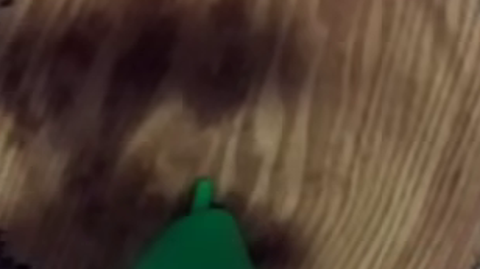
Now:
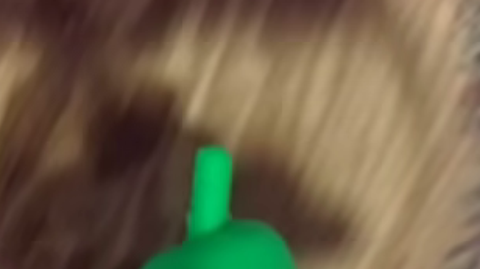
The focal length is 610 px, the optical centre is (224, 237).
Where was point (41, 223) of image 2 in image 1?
[148, 170]
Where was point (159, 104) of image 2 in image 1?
[243, 63]
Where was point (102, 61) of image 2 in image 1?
[192, 31]
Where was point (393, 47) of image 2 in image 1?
[421, 4]
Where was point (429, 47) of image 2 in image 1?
[449, 2]
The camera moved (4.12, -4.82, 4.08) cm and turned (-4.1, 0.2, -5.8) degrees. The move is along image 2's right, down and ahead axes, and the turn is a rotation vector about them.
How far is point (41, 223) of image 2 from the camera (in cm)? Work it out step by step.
Match in image 1: (148, 170)
Lens distortion: too large to triangulate
Estimated depth ≈ 23.4 cm
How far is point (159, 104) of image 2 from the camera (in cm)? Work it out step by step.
Match in image 1: (243, 63)
Lens distortion: too large to triangulate
Estimated depth ≈ 22.4 cm
